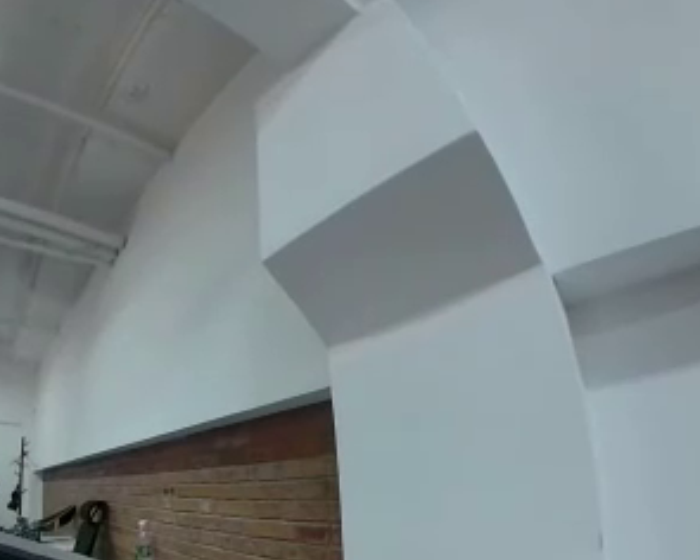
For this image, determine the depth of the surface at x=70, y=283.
~281 cm.

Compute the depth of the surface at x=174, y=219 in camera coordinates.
~164 cm.

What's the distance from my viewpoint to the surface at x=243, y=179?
~130 cm.

